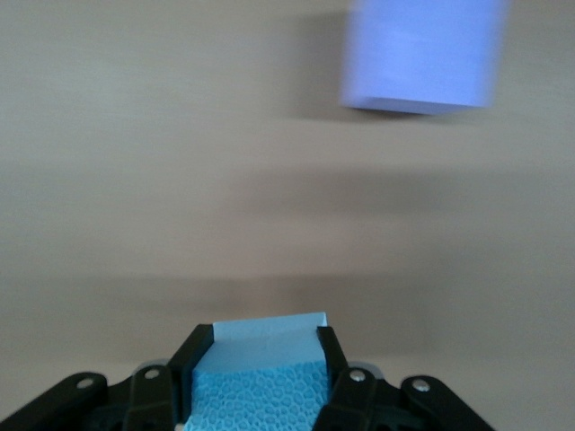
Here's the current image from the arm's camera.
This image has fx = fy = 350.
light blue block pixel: (261, 378)
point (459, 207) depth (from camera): 9.7 inches
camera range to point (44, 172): 9.1 inches
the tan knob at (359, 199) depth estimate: not found
